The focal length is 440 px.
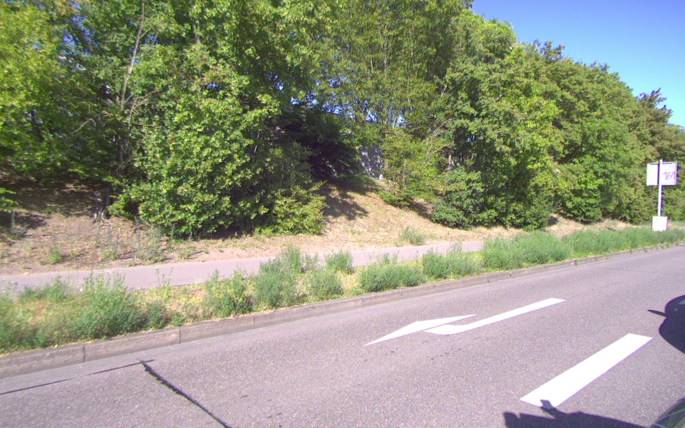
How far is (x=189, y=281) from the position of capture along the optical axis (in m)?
7.27

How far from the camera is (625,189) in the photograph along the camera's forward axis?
32.6 m

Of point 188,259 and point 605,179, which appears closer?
point 188,259

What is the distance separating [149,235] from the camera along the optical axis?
9920 mm

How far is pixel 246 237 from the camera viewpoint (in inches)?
449

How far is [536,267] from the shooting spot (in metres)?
11.4

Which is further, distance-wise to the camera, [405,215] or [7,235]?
[405,215]

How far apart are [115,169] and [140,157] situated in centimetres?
69

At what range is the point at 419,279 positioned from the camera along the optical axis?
27.2ft

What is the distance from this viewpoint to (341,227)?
14.5 meters

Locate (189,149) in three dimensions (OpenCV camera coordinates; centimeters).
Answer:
(-347, -140, 962)

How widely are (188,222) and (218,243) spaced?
35.4 inches

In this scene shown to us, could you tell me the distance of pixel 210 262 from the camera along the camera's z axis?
9104mm

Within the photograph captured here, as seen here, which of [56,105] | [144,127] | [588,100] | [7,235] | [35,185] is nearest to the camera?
[7,235]

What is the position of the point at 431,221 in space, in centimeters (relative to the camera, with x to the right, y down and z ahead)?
(368, 30, 1833)

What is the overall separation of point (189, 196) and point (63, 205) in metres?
3.06

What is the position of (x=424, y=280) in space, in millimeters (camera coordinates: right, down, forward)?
(1544, 1221, 8440)

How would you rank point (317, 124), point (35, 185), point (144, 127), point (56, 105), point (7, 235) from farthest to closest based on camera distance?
point (317, 124) → point (144, 127) → point (35, 185) → point (56, 105) → point (7, 235)

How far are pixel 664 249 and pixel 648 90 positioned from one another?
2744 centimetres

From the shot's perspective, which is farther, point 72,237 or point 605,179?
point 605,179

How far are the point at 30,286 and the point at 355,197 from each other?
13.3 m

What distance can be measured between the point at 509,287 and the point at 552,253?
3.95 metres

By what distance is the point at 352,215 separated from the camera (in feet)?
52.1
